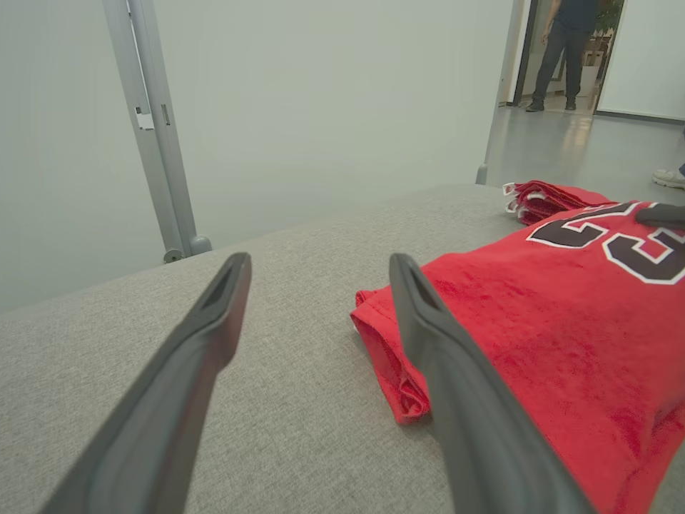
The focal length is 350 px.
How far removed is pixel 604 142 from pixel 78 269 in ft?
12.479

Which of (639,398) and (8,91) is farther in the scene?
(8,91)

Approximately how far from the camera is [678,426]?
0.210 metres

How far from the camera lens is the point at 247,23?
0.601m

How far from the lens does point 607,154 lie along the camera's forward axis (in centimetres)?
278.8

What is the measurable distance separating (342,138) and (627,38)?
4115mm

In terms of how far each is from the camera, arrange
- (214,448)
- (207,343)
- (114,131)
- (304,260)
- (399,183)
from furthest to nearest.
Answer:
(399,183)
(114,131)
(304,260)
(214,448)
(207,343)

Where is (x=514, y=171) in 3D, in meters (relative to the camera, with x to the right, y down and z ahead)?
(1.127, -0.564, 2.364)

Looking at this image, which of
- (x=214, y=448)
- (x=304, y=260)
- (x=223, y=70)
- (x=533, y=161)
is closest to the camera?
(x=214, y=448)

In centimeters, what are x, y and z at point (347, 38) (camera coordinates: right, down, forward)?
(1.1, -47.2, 73.3)

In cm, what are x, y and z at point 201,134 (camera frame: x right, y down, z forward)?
(-26.5, -23.2, 62.6)

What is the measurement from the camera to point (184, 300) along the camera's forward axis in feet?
0.992

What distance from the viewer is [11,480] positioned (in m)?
0.162

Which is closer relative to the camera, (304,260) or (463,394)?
(463,394)

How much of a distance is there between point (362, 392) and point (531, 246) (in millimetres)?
163

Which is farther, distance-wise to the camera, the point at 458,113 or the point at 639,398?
the point at 458,113

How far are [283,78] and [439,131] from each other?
520mm

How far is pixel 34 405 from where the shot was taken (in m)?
0.200

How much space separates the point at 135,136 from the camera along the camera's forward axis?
0.551m

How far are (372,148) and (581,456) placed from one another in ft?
2.624

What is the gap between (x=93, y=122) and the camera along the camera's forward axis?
19.96 inches

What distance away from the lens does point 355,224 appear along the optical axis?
45.6 centimetres

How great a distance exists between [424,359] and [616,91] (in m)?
4.718
